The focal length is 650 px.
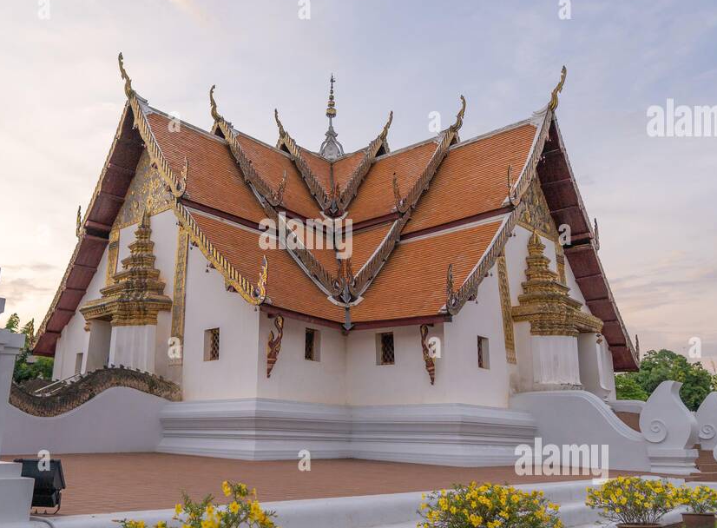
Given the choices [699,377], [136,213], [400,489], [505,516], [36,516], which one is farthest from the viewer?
[699,377]

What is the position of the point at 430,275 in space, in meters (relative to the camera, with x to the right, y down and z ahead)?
(1.31, 0.21, 12.05)

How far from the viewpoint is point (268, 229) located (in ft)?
43.2

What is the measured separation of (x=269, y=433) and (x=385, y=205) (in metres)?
6.36

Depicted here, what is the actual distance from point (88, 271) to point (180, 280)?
11.3 ft

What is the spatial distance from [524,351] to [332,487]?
24.8 feet

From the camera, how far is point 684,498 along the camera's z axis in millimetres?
6972

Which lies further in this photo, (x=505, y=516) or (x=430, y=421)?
(x=430, y=421)

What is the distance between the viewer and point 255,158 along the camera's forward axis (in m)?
15.2

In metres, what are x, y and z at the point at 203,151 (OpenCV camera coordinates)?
(-3.36, -2.43, 13.86)

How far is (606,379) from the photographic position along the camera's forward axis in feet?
52.4

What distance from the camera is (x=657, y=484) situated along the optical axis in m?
6.57

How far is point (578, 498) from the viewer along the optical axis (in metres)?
7.37

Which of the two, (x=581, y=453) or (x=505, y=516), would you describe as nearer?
(x=505, y=516)

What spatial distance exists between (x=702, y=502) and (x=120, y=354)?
9.59m

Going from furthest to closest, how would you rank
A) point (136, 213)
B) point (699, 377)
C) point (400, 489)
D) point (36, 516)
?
1. point (699, 377)
2. point (136, 213)
3. point (400, 489)
4. point (36, 516)

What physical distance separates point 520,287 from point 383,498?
29.9 ft

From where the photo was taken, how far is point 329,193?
16.6m

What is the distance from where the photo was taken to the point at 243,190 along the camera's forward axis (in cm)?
1375

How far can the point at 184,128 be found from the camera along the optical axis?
45.8 feet

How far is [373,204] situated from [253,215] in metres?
3.27

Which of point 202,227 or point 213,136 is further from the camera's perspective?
point 213,136

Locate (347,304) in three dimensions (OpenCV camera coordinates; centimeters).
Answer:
(-22, 77, 1239)
